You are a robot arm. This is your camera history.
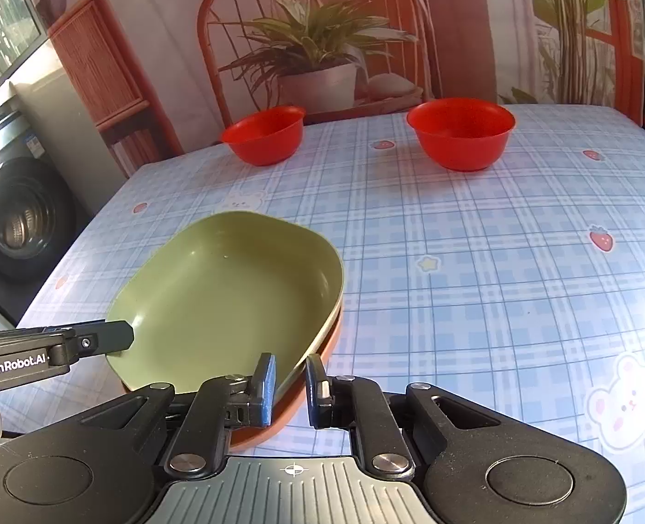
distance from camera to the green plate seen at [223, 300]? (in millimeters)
Approximately 220mm.
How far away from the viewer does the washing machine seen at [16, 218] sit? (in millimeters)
Looks like 934mm.
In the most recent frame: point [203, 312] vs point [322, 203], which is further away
It would be point [322, 203].
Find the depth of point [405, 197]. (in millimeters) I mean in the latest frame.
Approximately 324mm.
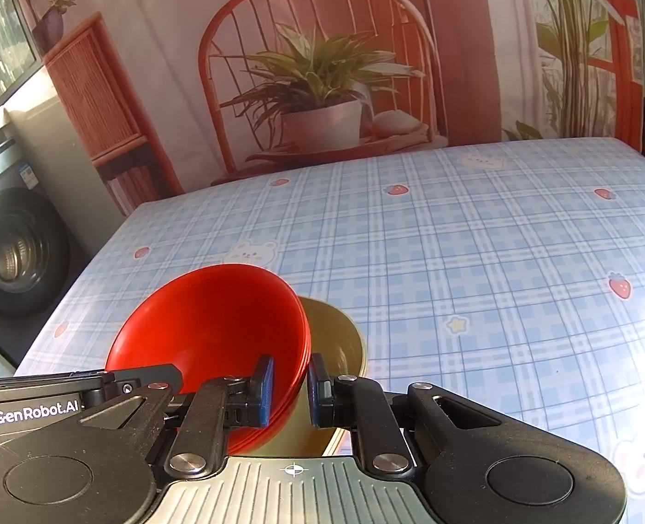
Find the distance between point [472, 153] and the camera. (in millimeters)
457mm, roughly.
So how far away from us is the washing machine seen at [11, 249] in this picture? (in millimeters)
Close to 918mm.
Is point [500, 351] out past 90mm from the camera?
yes
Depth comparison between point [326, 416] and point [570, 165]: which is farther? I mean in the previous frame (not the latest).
I think point [570, 165].
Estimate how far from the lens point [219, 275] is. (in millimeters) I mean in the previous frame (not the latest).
Close to 233mm.
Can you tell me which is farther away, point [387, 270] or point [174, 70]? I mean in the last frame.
Point [174, 70] is more distant.
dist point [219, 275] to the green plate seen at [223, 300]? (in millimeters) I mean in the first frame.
Somewhere around 22mm.
